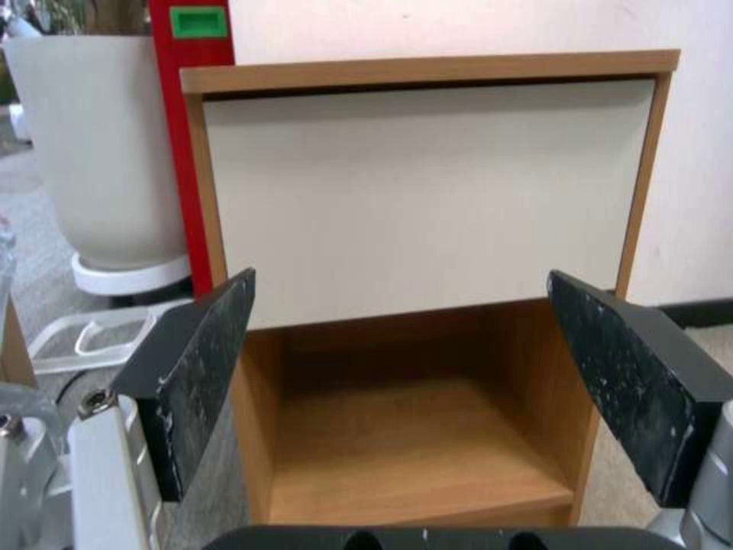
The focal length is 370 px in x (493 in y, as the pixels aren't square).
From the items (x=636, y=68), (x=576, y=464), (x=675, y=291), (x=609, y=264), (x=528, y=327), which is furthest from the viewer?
(x=675, y=291)

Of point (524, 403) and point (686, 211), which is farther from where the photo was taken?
point (686, 211)

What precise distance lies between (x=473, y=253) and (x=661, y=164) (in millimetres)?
665

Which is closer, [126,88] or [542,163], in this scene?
[542,163]

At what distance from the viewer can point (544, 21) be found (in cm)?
63.7

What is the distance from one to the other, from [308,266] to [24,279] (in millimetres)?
1301

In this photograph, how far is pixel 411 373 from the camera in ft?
2.065

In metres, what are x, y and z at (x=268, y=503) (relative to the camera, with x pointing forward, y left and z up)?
(0.435, 0.115, -0.199)

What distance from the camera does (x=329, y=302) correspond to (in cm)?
32.8

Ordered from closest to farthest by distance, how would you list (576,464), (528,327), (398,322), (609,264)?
1. (609,264)
2. (576,464)
3. (528,327)
4. (398,322)

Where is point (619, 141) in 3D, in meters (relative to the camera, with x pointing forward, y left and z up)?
(0.312, -0.213, 0.085)

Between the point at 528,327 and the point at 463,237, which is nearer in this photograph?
the point at 463,237

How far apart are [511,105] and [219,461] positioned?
570 millimetres

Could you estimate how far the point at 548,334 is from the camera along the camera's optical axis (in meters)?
0.498

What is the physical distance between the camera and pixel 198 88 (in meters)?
0.252

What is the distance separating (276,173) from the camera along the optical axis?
0.932ft

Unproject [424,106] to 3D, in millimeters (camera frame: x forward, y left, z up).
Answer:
(282, -43, 96)

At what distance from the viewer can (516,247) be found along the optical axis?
13.21 inches

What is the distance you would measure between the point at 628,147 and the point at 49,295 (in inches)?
52.87

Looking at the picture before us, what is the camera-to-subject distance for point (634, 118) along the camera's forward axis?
306 mm

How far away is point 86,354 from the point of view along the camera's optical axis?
0.805 meters

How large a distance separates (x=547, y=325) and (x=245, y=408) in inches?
15.28

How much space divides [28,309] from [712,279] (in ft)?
5.610
